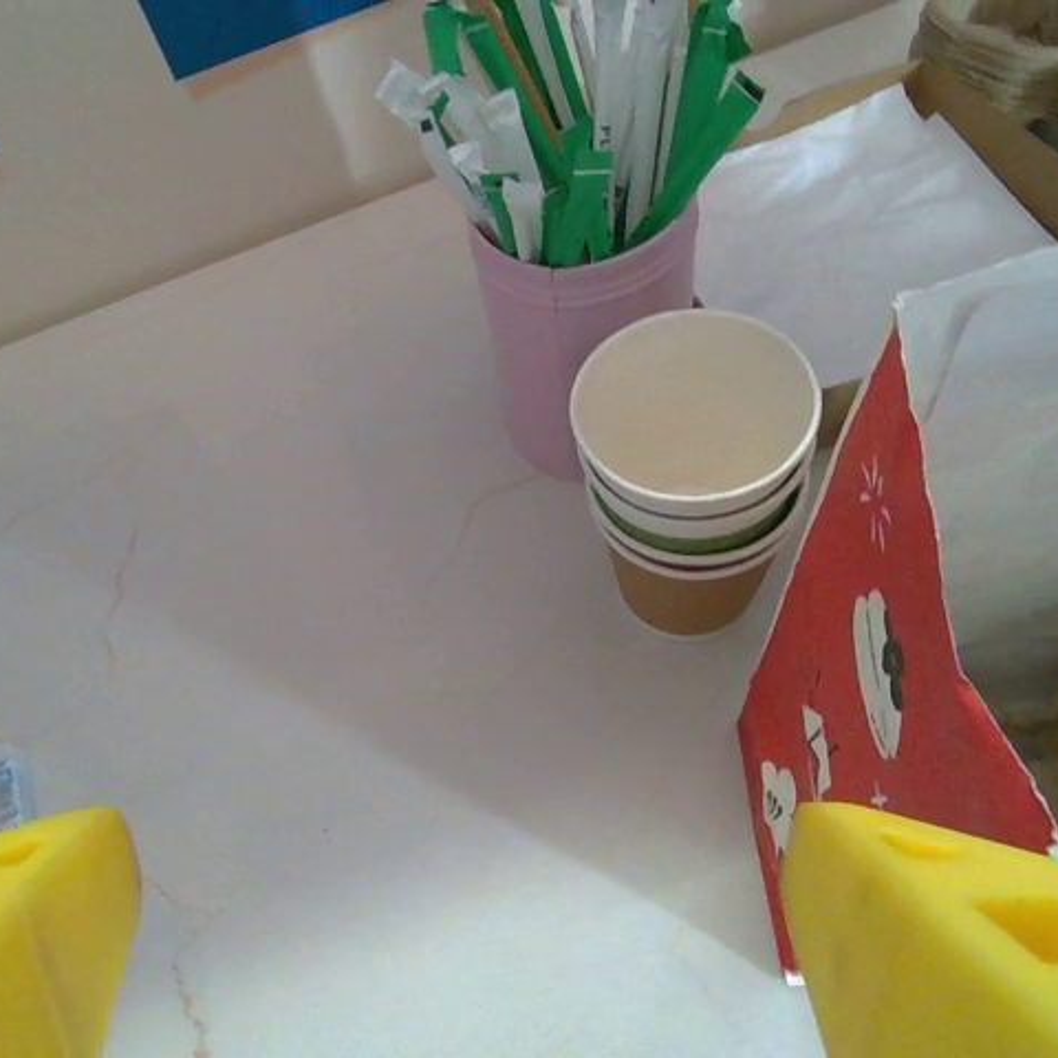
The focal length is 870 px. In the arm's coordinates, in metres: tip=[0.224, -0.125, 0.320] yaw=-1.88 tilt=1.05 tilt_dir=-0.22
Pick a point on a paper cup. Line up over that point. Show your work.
Paper cup: at (695, 408)
Going straight down, the gripper lands at: (585, 1039)
Error right in the image ≈ 0.065 m
Error up in the image ≈ 0.191 m
Image right, in the arm's axes = (cos(yaw), sin(yaw)) = (cos(-1.88), sin(-1.88)) = (-0.304, -0.953)
Image up, in the arm's axes = (-sin(yaw), cos(yaw)) = (0.953, -0.304)
Move = error right · image right + error up · image up = 0.065 · (-0.304, -0.953) + 0.191 · (0.953, -0.304) = (0.162, -0.120) m
New position = tip + move = (0.224, -0.125) + (0.162, -0.120) = (0.386, -0.245) m
Distance to move = √(0.162² + (-0.120)²) = 0.202 m
Lined up before moving (within 0.02 m)? 0.202 ≥ 0.02, so no
